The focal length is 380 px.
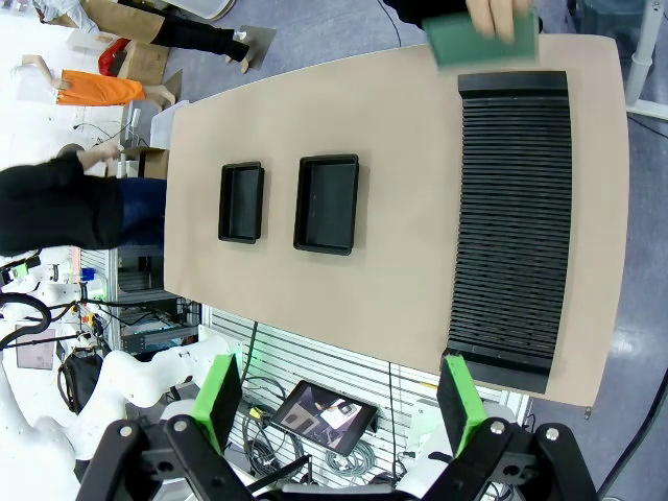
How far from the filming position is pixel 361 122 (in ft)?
2.267

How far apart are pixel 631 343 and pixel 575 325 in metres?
0.960

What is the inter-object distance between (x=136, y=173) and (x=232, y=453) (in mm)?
1885

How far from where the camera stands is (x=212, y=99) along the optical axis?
3.162 feet

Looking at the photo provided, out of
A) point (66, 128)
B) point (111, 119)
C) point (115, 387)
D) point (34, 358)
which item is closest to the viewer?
point (115, 387)

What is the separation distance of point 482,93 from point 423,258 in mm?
297

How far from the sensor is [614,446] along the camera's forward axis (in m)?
1.062

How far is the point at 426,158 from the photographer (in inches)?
24.37

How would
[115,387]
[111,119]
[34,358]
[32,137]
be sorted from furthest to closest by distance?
[111,119]
[32,137]
[34,358]
[115,387]

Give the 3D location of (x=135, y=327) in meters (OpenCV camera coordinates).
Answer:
(-1.259, 0.425, 2.120)

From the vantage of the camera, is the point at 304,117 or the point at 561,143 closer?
the point at 561,143

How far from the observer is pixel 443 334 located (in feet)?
2.028

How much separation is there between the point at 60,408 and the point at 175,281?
275.2cm

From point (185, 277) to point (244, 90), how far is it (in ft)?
1.864

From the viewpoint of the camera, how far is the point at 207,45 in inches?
71.81

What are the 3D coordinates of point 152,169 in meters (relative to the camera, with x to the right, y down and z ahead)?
(-1.134, -0.570, 2.115)

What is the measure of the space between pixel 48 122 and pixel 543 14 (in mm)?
3733

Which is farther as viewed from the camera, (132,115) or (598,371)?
(132,115)

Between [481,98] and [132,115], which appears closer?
[481,98]

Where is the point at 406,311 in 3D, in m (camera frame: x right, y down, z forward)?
(0.131, 0.092, 0.658)

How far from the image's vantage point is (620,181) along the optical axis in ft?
1.412

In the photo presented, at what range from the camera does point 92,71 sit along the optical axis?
2.778 metres

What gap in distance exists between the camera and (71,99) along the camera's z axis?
2.084m
